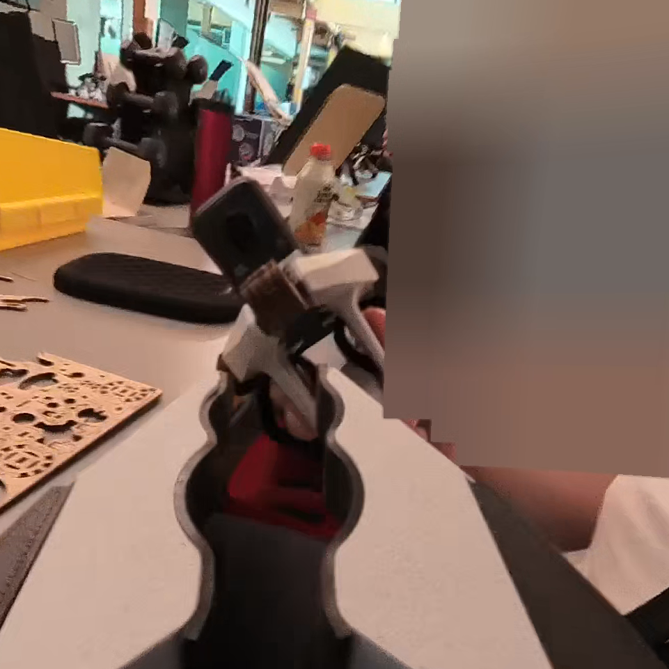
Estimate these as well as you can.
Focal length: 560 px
more distant: the point at [248, 406] or the point at [148, 143]	The point at [148, 143].
straight-line distance the point at [331, 71] to the point at [148, 143]	42.3 cm.
more distant: the point at [432, 475] or the point at [63, 105]	The point at [63, 105].
